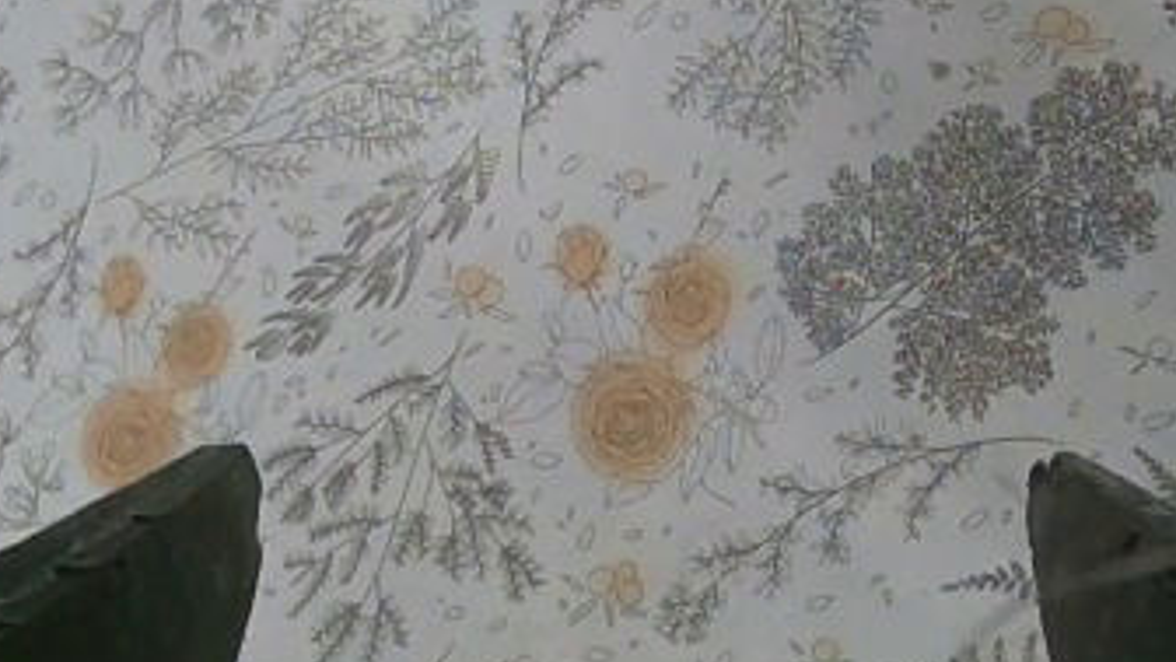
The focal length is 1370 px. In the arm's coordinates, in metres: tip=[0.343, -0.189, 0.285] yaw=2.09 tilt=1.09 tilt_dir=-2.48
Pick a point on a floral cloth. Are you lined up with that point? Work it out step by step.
Floral cloth: pixel (628, 29)
Spot straight below the gripper: (876, 556)
Gap right in the picture ≈ -0.078 m
Gap up in the picture ≈ 0.171 m
Picture right, in the arm's axes = (cos(yaw), sin(yaw)) = (cos(2.09), sin(2.09)) = (-0.496, 0.868)
Picture up, in the arm's axes = (-sin(yaw), cos(yaw)) = (-0.868, -0.496)
Move = gap right * picture right + gap up * picture up = -0.078 * (-0.496, 0.868) + 0.171 * (-0.868, -0.496) = (-0.110, -0.153) m
Goal = tip + move = (0.343, -0.189) + (-0.110, -0.153) = (0.233, -0.342) m
Length of the move = sqrt((-0.110)^2 + (-0.153)^2) = 0.188 m
Lined up (within 0.02 m)? 0.188 >= 0.02, so no
